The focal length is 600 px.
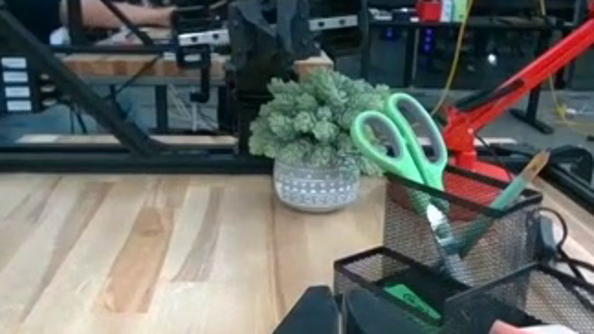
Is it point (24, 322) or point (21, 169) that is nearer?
point (24, 322)

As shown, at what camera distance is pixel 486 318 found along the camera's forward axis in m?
0.40

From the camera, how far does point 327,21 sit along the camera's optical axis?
58.5 centimetres

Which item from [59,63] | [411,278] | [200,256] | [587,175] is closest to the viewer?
[411,278]

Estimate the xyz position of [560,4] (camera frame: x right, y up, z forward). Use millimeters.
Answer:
(1945, 1195, 4496)

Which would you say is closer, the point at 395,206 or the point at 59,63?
the point at 395,206

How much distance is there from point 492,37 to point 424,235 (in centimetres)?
447.1

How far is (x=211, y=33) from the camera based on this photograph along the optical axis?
1.918 ft

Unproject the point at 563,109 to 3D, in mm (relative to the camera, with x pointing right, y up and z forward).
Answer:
(2131, 458, 4808)

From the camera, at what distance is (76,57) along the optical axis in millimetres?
1759

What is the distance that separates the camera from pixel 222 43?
0.61 metres

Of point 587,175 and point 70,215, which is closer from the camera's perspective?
point 70,215

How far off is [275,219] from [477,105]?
0.878ft

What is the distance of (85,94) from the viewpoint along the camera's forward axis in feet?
2.36

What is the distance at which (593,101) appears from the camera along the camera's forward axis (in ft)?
15.54

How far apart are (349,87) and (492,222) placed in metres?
0.26

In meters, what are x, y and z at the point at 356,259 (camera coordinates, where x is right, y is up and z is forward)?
(0.046, -0.071, 0.454)

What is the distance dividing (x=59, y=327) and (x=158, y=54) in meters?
1.46

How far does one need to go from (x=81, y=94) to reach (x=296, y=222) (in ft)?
1.02

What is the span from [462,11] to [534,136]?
3.344 feet

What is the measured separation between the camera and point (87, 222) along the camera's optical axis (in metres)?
0.60

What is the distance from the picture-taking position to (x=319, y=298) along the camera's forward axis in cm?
9.9

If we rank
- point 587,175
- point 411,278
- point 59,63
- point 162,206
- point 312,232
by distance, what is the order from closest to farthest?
1. point 411,278
2. point 312,232
3. point 162,206
4. point 59,63
5. point 587,175
